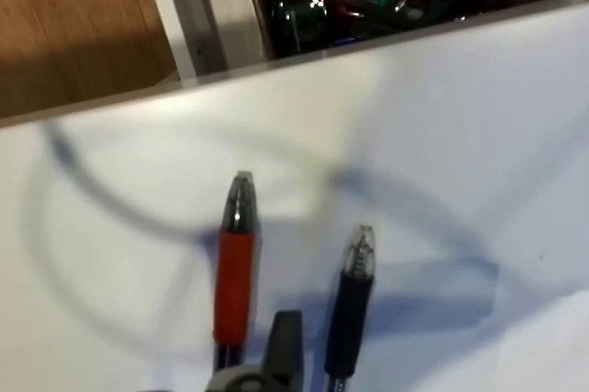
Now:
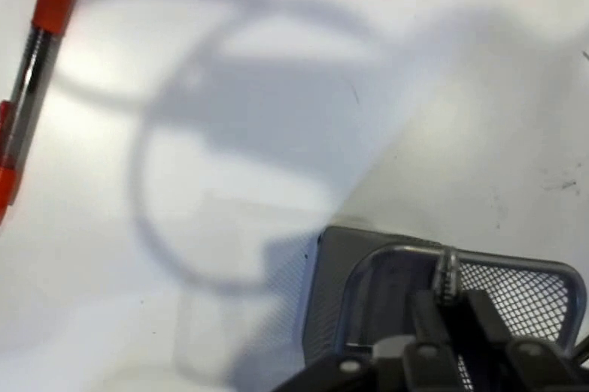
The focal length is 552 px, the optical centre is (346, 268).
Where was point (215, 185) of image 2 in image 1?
out of view
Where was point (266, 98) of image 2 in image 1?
[493, 316]
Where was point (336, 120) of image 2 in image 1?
[584, 312]
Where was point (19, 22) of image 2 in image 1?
[192, 328]
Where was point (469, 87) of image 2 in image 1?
out of view
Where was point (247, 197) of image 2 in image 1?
out of view
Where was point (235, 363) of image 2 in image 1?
out of view
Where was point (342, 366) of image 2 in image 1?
on the gripper
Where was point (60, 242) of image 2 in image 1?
out of view
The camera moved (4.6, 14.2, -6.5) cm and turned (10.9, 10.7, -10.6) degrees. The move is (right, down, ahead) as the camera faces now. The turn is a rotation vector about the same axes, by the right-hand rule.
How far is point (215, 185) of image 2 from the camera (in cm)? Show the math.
In image 1: out of view, so can't triangulate
Depth ≈ 26.8 cm
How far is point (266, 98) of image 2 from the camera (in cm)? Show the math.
In image 1: (493, 316)
Lens distortion: small
Without the rotation = (493, 316) rotated by (-10.9, -10.7, 10.6) degrees = (369, 439)
Disparity in y = 439 - 98 = 341 px
Pixels from centre = 439 - 268 = 171 px
Depth = (focal length · move down - pixels from centre · move ahead) / disparity = (552 · 14.2 - 171 · (-6.5)) / 341 = (7838.4 - (-1111.5)) / 341 = 8949.9 / 341 = 26.2 cm
